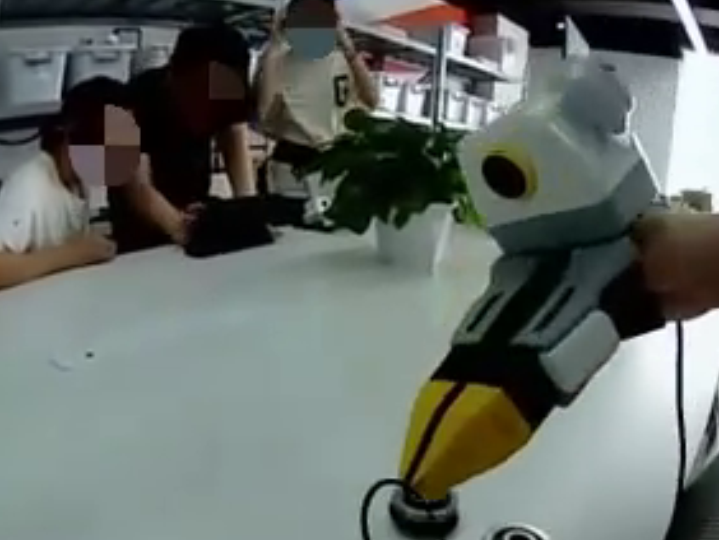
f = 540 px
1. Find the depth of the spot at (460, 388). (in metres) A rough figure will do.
Depth: 0.21 meters.
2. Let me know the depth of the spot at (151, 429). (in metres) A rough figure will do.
0.41 meters or so.
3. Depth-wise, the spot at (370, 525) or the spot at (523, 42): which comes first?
The spot at (370, 525) sits closer.
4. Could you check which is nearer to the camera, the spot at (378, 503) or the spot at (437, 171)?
That's the spot at (378, 503).
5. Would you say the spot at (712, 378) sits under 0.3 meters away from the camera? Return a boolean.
false
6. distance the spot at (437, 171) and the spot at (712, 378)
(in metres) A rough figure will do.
roughly 0.58 meters
